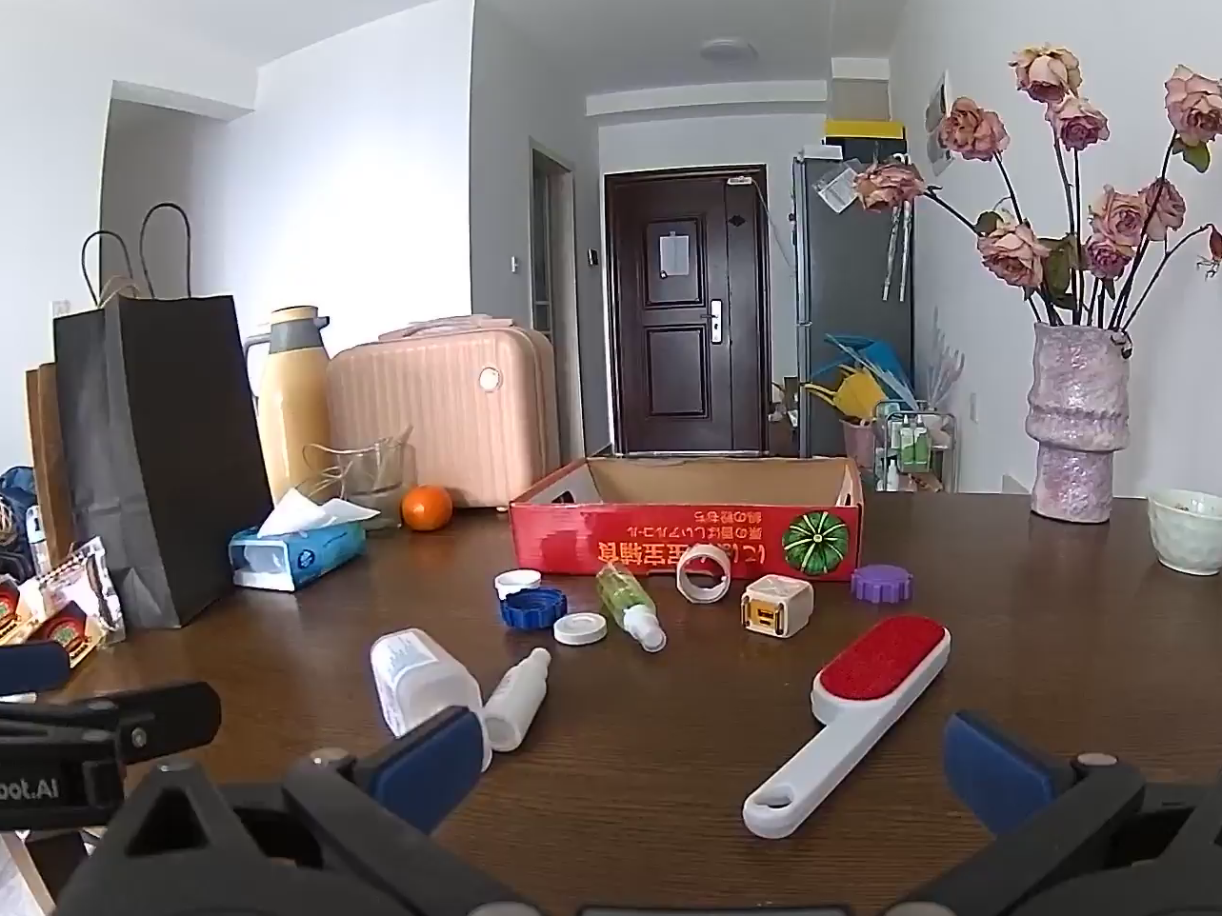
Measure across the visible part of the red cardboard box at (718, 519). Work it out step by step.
Real size ≈ 32.4 cm
Opposite edges: (510, 519), (861, 519)
Size in pixels = 861 - 510 = 351 px
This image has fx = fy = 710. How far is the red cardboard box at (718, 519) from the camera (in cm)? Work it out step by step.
Distance from the camera = focal length * real size / size in pixels = 710 * 32.4 / 351 = 65.5 cm
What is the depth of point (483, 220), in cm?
295.1
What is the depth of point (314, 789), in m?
0.073
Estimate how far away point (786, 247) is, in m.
4.704
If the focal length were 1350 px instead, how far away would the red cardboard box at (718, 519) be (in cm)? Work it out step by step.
Distance from the camera = focal length * real size / size in pixels = 1350 * 32.4 / 351 = 124.6 cm
